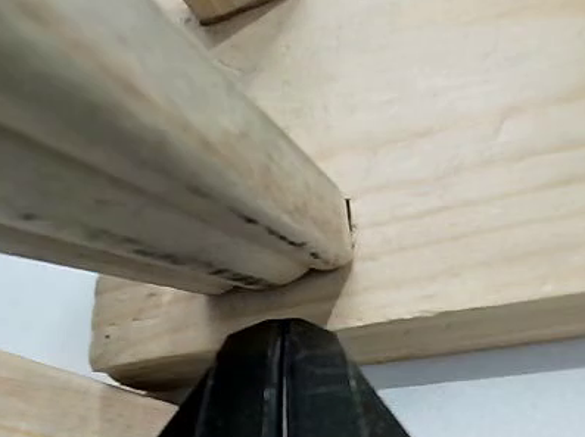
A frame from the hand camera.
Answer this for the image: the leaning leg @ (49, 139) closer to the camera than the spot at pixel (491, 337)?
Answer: Yes.
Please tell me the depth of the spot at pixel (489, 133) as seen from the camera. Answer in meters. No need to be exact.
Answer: 0.10 meters.
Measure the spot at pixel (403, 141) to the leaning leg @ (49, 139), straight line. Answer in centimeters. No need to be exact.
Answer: 8 centimeters.
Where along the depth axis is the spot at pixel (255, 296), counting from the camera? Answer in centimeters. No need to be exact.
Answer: 10 centimeters.
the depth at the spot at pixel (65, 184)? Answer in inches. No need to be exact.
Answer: 2 inches.
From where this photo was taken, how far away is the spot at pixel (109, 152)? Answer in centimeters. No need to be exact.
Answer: 5 centimeters.
